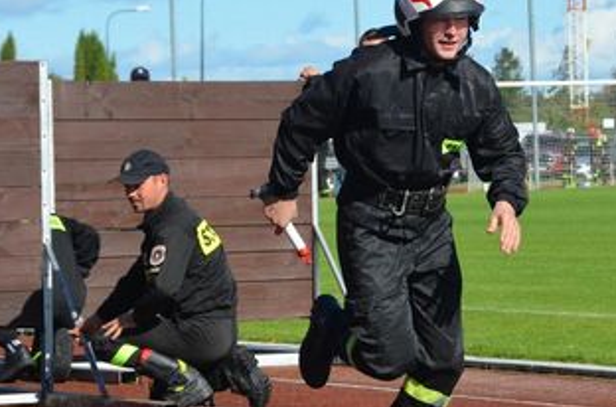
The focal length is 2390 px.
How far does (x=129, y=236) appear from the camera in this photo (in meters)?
16.5

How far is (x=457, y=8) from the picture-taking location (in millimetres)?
9809

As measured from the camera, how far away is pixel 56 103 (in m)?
15.7

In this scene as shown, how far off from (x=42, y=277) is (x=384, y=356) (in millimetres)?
4990

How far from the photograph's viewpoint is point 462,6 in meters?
9.82

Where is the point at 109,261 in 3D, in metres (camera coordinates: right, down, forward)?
(-1.36, 0.40, 16.47)

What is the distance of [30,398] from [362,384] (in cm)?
227

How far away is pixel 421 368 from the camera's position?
999 cm

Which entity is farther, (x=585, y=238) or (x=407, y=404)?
(x=585, y=238)

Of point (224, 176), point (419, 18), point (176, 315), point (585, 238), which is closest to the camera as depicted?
point (419, 18)

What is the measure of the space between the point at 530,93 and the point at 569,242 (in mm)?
31486

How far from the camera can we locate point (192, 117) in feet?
53.9

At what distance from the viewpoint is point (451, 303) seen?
10.1 m

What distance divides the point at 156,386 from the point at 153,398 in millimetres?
86

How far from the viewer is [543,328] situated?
19400 millimetres

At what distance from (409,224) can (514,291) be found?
14.5 m

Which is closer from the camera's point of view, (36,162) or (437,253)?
(437,253)

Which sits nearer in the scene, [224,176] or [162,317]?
[162,317]

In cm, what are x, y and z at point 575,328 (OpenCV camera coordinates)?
(216, 102, 1925)

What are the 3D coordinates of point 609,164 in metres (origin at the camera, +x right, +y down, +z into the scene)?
(8.56, -1.09, 67.60)

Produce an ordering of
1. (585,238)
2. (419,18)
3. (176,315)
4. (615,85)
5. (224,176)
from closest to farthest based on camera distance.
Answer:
1. (419,18)
2. (176,315)
3. (224,176)
4. (585,238)
5. (615,85)

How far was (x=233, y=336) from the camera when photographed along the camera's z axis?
46.1 ft

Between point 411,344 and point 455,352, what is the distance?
245 mm
